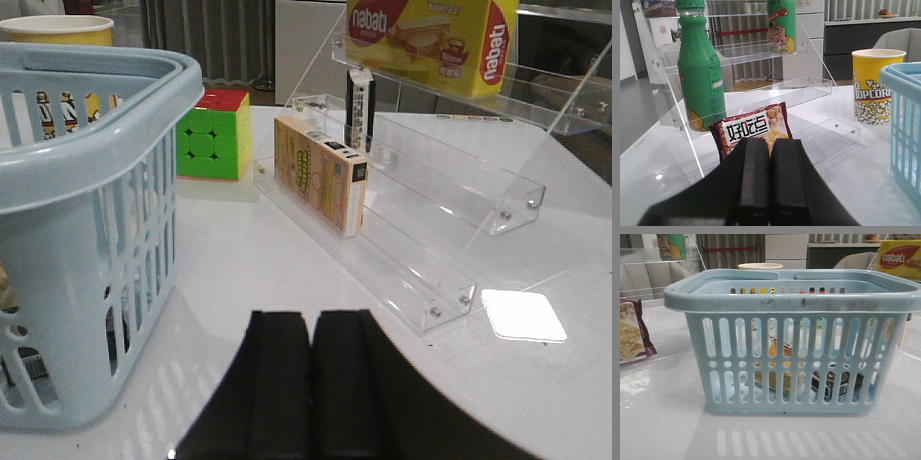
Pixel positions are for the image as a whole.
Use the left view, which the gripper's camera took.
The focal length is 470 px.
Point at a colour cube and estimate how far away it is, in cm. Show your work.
Location: (215, 134)
Edge pixels: (214, 89), (214, 179)
Size in the image = 179 - 89 = 90 px
Real size ≈ 11.9 cm
Depth = focal length * real size / size in the image = 470 * 11.9 / 90 = 62.1 cm
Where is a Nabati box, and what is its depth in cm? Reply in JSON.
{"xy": [431, 40], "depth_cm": 43.8}
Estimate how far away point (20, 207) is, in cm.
17.3
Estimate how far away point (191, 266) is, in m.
0.438
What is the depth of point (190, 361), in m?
0.336
